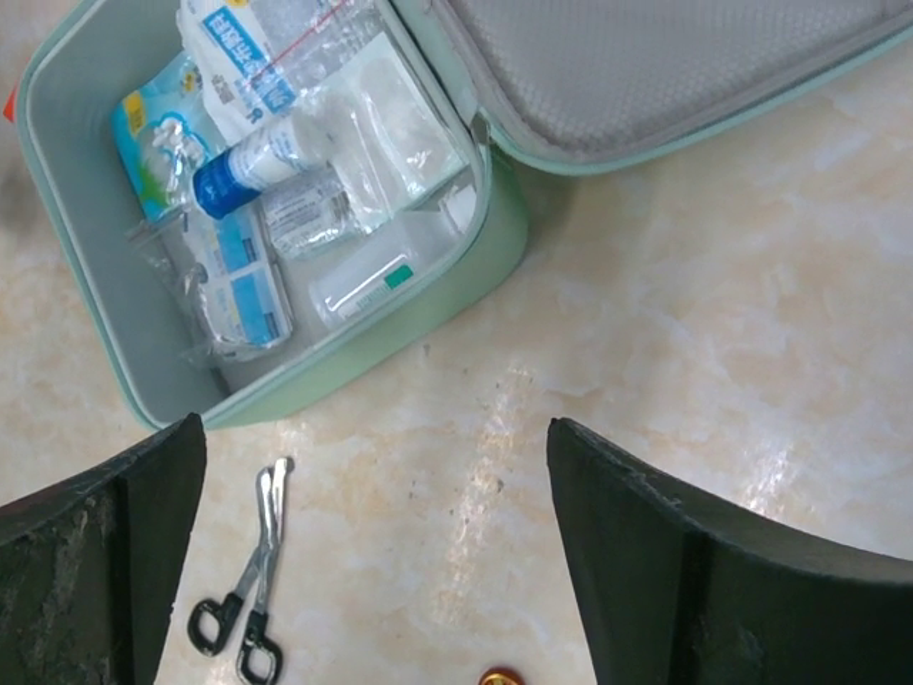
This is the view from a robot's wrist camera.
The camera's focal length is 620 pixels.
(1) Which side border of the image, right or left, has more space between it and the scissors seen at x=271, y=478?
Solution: Right
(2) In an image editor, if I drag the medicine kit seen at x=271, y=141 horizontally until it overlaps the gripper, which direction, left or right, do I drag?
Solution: Right
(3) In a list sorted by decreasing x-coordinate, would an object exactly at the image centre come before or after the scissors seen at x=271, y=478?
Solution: Before
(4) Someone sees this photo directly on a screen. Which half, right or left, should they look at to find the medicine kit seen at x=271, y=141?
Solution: Left
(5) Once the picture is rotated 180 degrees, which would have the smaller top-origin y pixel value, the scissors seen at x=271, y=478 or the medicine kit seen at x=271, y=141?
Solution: The scissors
